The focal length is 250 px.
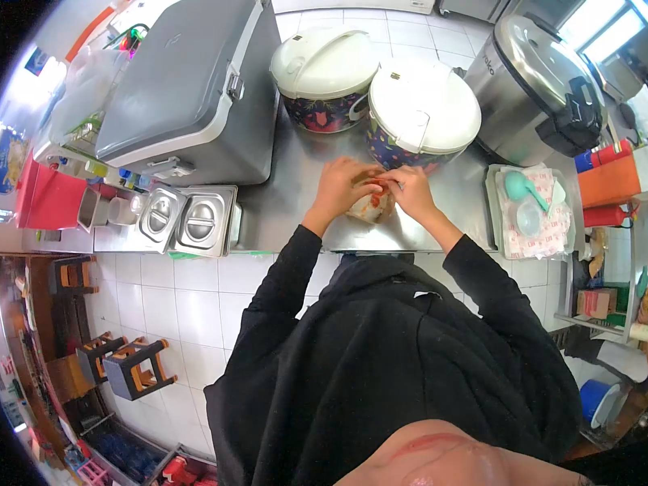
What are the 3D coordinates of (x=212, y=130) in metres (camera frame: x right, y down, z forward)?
(-0.177, -0.174, 0.332)

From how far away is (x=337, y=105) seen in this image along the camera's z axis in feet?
1.642

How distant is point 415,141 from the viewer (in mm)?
420

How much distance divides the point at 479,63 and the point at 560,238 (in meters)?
0.622

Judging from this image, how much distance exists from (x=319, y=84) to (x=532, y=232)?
709 millimetres

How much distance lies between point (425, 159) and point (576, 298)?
1.839m

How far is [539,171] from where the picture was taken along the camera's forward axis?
0.581 metres

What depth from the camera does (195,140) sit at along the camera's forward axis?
0.328 meters

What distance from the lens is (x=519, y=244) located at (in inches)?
22.69

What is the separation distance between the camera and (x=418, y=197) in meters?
0.422

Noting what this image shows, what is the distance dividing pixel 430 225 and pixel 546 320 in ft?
6.186

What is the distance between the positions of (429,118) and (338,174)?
206 millimetres

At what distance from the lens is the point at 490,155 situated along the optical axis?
602 millimetres

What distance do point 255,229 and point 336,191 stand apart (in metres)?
0.361

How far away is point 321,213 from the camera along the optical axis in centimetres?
44.3

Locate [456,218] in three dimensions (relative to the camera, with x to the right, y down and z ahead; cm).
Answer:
(36.5, -7.0, 62.0)

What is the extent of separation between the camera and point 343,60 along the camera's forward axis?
1.544 feet

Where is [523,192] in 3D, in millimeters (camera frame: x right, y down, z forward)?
(579, -157, 550)
